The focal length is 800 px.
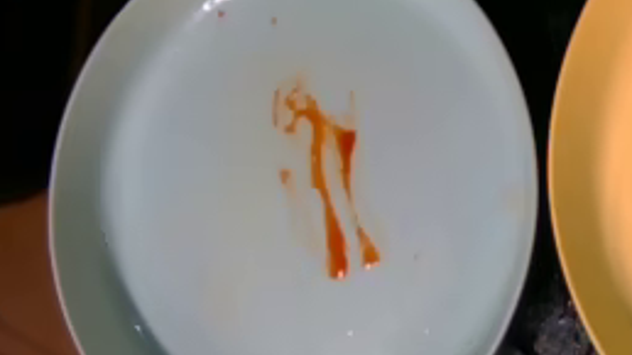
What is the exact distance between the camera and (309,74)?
11.15 inches

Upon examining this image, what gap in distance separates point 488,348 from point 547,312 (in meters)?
0.026

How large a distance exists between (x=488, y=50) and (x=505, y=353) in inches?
3.79

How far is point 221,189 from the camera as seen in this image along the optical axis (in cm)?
30.3

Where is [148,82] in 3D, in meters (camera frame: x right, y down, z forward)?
(-0.061, -0.036, 0.316)

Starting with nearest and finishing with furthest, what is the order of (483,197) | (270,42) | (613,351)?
(613,351), (483,197), (270,42)

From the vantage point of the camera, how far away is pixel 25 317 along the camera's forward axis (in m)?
0.391

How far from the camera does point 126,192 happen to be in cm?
32.4

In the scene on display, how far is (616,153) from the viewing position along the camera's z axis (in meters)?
0.217

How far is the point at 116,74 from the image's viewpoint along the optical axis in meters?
0.314

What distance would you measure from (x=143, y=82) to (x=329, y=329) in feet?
0.387

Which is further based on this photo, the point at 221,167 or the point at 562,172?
the point at 221,167

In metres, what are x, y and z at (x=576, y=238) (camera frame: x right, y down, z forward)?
(0.074, 0.018, 0.218)

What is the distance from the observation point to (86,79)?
1.024ft

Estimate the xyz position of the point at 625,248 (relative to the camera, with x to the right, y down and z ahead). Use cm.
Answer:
(8.8, 2.1, 21.5)

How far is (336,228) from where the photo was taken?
0.905 feet

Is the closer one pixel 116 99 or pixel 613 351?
pixel 613 351

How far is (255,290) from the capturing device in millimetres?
293

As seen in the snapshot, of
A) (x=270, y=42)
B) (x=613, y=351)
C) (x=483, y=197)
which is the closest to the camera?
(x=613, y=351)

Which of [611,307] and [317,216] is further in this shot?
[317,216]

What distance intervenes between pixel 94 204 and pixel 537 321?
17.4cm

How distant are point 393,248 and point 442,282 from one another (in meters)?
0.021
